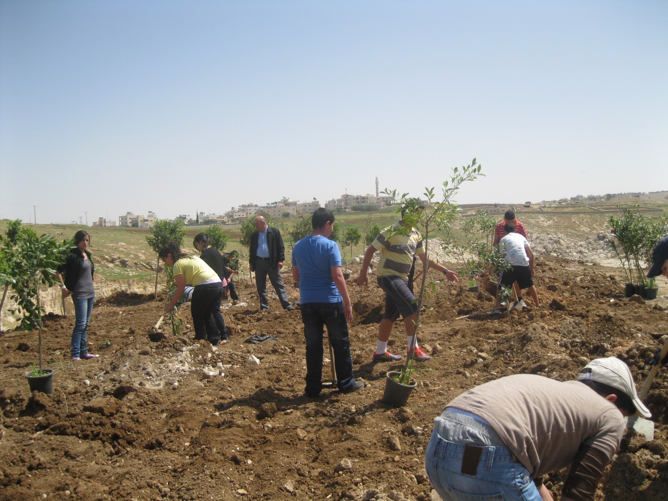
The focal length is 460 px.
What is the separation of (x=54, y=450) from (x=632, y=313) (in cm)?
703

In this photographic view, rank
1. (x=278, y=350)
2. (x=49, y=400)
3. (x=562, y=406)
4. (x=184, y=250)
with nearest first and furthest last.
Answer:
(x=562, y=406)
(x=49, y=400)
(x=278, y=350)
(x=184, y=250)

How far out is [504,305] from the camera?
712 centimetres

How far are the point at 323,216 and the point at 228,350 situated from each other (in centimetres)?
278

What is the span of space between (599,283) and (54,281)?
34.6 ft

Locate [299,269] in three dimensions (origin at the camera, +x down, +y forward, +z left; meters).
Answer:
(0.19, 4.52, 0.34)

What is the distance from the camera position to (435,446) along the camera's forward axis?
75.2 inches

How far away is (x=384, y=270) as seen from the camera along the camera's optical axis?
5.14 m

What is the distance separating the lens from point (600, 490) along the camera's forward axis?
2707 mm

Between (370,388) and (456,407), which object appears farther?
(370,388)

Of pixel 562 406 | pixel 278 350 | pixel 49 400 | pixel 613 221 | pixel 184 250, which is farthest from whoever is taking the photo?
pixel 184 250

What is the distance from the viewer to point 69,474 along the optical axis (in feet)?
10.5

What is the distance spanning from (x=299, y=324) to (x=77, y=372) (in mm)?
3473

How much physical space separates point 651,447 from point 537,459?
57.6 inches

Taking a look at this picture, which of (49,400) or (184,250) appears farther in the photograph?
(184,250)

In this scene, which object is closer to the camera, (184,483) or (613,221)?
(184,483)

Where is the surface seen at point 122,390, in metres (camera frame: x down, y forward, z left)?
(1.39, 4.55, 2.10)

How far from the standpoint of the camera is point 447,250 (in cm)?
543

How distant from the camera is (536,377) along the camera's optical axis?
2045 millimetres

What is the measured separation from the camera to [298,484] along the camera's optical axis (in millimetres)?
3135

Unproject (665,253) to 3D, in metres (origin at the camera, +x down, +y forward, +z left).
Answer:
(0.02, 3.16, -2.28)

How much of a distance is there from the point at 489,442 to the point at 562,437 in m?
0.34

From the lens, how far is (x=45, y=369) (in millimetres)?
5316
